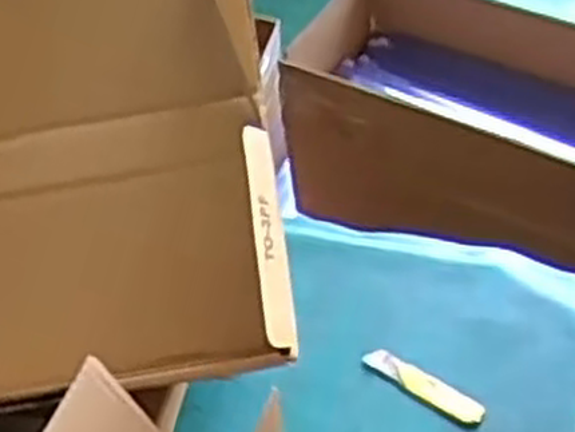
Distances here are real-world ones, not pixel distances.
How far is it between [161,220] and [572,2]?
213.3cm

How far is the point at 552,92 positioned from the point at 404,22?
0.237 m

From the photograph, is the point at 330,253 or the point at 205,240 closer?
the point at 205,240

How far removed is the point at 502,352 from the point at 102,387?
0.376 meters

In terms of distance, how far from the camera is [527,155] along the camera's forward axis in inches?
46.44

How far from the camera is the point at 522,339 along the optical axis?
873 mm

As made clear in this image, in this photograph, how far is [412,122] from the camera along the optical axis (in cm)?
125.4

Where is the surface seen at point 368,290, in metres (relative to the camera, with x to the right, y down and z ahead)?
(0.072, 0.066, 0.902)

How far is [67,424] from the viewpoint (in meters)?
0.611

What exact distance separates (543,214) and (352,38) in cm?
41.2

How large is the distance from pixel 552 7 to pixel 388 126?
154.5cm

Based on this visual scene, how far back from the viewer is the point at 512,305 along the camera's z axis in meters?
0.906

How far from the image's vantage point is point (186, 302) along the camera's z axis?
0.772 m

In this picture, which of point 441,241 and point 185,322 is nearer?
point 185,322

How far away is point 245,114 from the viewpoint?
2.425 ft

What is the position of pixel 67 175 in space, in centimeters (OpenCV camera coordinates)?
(-16.1, -3.0, 76.1)

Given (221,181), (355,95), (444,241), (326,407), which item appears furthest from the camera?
(355,95)

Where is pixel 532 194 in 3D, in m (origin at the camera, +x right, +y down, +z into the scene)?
(0.302, -0.026, 1.236)

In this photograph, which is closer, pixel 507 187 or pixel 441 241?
pixel 441 241

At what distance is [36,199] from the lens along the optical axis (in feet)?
2.477

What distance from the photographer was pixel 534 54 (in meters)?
1.369

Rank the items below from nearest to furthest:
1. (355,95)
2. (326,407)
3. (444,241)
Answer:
(326,407)
(444,241)
(355,95)

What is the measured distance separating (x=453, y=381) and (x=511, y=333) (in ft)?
0.245
